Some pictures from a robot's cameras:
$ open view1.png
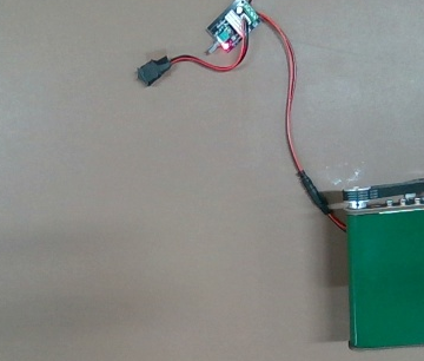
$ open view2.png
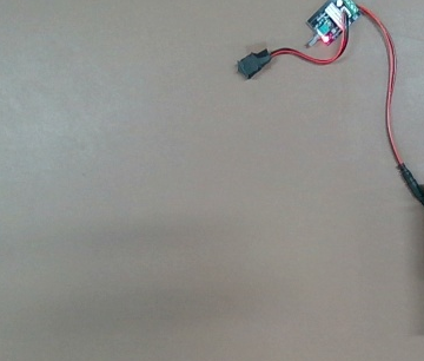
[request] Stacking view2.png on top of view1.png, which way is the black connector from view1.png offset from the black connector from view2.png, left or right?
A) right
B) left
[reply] B
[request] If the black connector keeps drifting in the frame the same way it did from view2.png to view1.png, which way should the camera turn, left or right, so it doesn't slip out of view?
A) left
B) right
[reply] A
